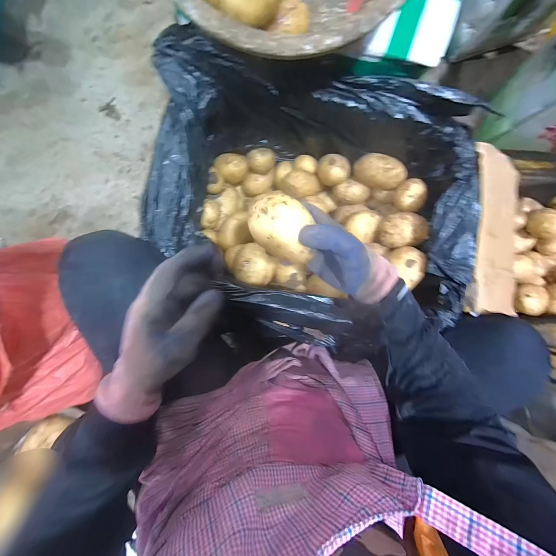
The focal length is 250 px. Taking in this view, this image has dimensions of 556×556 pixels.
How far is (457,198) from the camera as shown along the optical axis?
406 mm

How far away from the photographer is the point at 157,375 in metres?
0.220

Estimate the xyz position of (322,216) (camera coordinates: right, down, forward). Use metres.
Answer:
(0.057, -0.080, 0.324)

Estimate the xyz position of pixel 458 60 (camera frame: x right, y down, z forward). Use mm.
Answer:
(594, -715, 827)

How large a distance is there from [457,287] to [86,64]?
1088 millimetres

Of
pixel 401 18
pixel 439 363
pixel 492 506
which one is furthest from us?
pixel 401 18

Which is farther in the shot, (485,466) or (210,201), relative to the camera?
(210,201)

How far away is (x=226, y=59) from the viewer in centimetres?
37.5

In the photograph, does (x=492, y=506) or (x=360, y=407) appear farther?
(x=360, y=407)

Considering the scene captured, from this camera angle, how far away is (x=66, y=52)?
0.717 meters

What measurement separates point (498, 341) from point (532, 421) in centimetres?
49.9

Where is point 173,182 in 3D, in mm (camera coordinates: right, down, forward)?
(-150, -136, 361)

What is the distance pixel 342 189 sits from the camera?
0.539m

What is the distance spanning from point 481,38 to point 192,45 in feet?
3.044

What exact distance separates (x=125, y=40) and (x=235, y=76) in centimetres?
63.2

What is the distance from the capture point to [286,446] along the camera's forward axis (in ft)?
1.068

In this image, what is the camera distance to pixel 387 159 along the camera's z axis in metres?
0.482

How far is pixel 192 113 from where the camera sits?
0.374 meters

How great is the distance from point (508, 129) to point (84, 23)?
123.8 cm

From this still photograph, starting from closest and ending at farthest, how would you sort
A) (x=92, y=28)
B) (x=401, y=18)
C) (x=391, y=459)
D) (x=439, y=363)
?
(x=439, y=363)
(x=391, y=459)
(x=401, y=18)
(x=92, y=28)

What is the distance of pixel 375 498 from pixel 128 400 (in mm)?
235

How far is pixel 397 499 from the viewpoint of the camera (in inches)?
8.61

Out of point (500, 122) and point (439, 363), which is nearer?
point (439, 363)
